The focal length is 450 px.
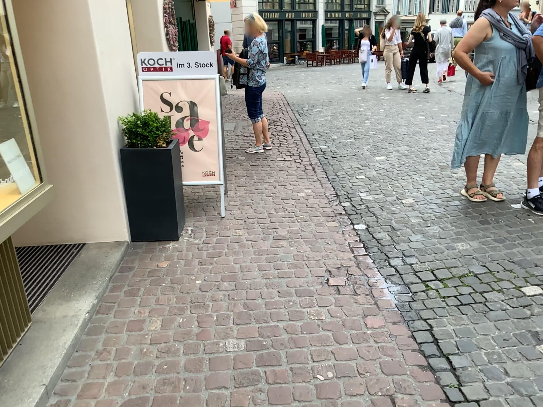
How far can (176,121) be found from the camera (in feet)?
12.3

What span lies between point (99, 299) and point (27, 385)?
0.75 meters

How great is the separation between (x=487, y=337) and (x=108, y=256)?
2.36 m

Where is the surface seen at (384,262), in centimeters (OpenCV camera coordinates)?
(77, 39, 298)

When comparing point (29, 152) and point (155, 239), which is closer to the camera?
point (29, 152)

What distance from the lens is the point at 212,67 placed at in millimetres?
3736

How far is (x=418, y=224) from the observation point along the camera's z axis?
348cm

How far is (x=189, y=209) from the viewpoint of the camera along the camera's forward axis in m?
4.02

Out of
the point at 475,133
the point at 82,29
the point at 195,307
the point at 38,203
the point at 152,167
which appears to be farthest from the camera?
the point at 475,133

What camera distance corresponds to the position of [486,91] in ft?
11.3

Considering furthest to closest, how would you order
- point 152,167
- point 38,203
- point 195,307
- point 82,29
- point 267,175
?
1. point 267,175
2. point 152,167
3. point 82,29
4. point 195,307
5. point 38,203

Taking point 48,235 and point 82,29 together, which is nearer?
point 82,29

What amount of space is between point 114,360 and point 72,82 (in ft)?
5.88

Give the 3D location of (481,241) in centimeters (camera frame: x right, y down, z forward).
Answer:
(148, 26, 312)

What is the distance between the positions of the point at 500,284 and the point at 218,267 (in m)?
1.71

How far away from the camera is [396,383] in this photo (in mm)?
1950

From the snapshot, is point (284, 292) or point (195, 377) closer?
point (195, 377)

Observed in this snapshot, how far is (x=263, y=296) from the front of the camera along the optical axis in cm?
263

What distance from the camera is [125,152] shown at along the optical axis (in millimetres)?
3201

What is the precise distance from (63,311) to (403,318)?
1813 millimetres

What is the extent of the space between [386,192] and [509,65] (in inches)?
56.7

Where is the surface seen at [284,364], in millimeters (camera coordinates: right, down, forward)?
(80, 740, 2078)

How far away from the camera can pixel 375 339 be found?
2.24 m
